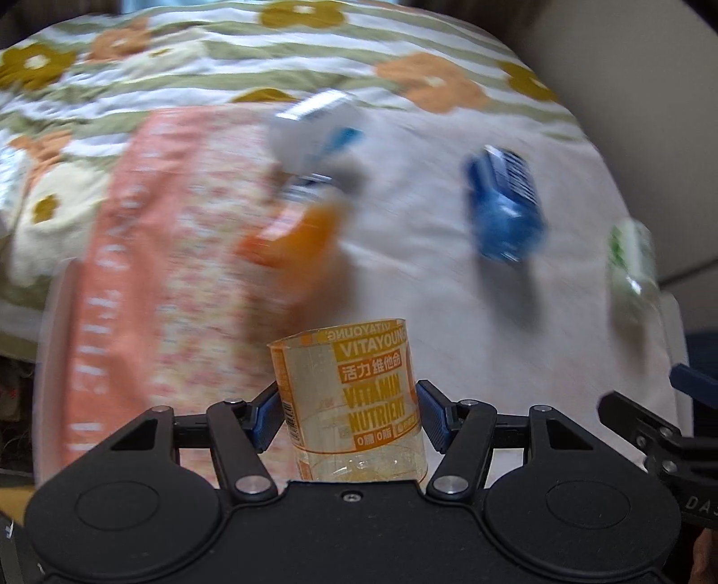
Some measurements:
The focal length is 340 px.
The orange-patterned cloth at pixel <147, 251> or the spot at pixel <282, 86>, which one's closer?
the orange-patterned cloth at pixel <147, 251>
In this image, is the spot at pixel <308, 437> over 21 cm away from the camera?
no
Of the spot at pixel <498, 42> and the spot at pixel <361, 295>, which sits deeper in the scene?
the spot at pixel <498, 42>
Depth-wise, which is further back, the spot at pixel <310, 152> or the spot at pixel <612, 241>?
the spot at pixel <612, 241>
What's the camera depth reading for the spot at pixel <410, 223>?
around 27.7 cm
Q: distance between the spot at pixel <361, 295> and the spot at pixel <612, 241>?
around 30.3 cm
